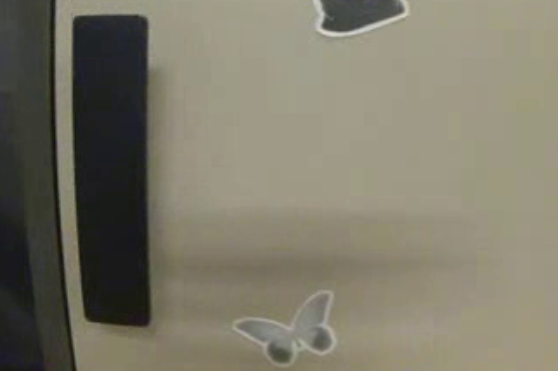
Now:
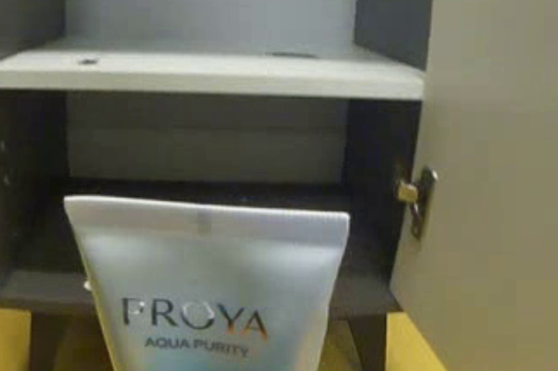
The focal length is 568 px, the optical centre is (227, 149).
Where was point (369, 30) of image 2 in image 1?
hidden
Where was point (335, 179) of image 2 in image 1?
hidden
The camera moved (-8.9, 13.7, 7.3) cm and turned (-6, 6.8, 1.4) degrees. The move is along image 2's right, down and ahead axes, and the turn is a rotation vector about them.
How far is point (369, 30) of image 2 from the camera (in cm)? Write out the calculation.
Match in image 1: hidden, so can't triangulate
Estimated depth ≈ 59.3 cm
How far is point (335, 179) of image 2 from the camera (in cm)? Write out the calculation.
Match in image 1: hidden, so can't triangulate
Estimated depth ≈ 67.7 cm
